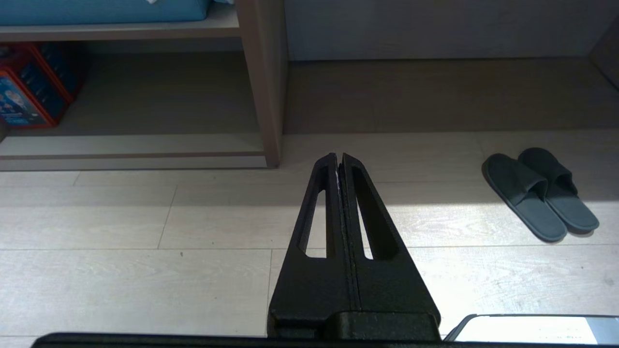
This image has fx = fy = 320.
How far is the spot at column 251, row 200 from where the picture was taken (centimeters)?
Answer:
~86.3cm
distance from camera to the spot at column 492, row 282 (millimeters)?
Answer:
~717mm
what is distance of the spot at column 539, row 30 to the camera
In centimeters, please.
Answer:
~111.6cm
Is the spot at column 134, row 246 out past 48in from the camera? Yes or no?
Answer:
no
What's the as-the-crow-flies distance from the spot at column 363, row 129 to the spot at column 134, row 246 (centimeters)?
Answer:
~73.1cm
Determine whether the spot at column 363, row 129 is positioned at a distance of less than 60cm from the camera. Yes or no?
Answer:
no
